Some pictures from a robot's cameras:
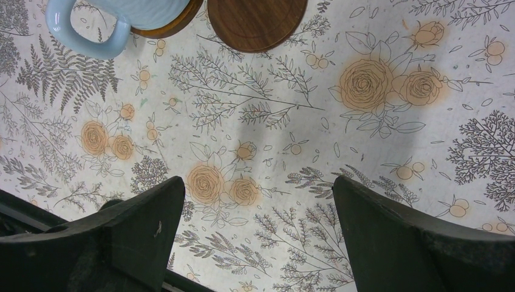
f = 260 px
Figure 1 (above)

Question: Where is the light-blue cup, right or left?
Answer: left

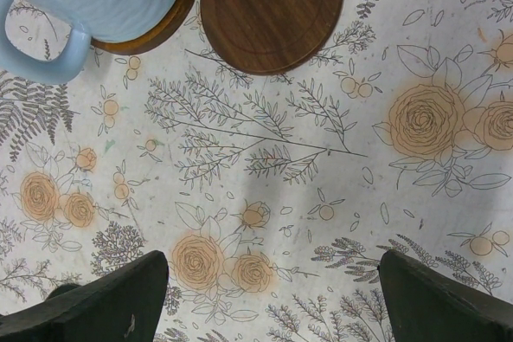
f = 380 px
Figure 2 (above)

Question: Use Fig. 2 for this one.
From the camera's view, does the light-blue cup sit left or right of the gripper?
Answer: left

